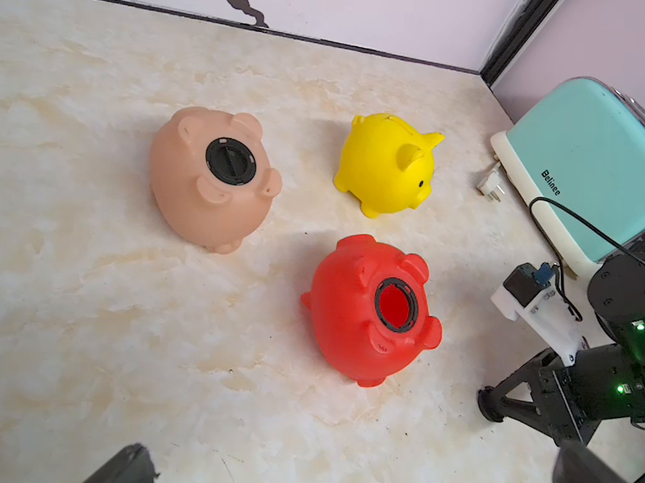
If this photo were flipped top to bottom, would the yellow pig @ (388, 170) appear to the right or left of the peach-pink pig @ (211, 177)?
right

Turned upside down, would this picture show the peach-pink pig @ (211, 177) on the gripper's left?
no

